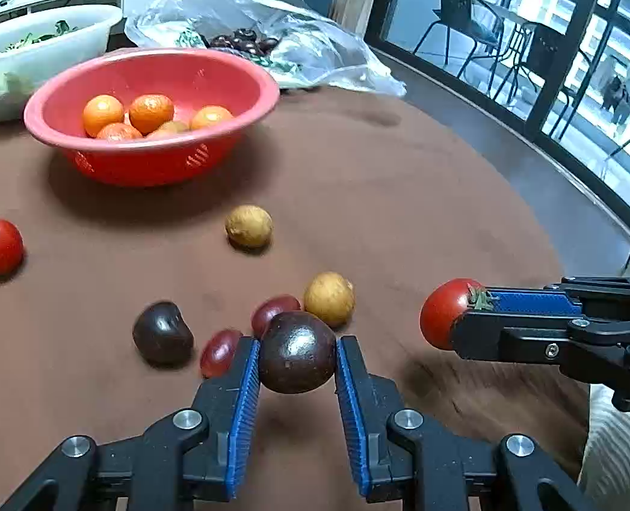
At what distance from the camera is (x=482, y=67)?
2.492 meters

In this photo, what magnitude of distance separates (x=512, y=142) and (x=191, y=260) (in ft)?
7.161

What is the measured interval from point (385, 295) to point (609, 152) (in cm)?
319.4

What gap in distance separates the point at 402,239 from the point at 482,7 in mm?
2846

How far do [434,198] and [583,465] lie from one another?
0.244 m

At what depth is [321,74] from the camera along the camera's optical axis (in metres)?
0.371

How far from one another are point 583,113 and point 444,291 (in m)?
3.176

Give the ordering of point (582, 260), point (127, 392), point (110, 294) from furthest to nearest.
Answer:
point (582, 260)
point (110, 294)
point (127, 392)

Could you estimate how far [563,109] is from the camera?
2011 millimetres

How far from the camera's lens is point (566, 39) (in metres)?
1.484

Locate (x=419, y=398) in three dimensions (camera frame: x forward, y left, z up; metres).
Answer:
(0.177, -0.054, -0.074)

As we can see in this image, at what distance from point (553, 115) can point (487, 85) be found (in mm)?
728

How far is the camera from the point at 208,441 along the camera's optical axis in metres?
0.073

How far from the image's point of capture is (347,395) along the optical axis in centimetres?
9.3

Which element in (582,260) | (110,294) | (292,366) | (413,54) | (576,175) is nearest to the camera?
(292,366)

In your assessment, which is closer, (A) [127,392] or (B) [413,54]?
(A) [127,392]

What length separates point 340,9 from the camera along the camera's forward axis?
2.263m

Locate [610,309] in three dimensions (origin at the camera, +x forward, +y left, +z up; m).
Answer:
(0.137, -0.144, -0.026)

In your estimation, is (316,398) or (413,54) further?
(413,54)

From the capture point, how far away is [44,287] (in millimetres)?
170

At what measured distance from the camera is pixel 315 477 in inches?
5.56

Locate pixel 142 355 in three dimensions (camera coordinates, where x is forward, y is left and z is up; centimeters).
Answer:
(16.2, 8.3, -4.9)

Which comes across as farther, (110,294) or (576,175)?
(576,175)
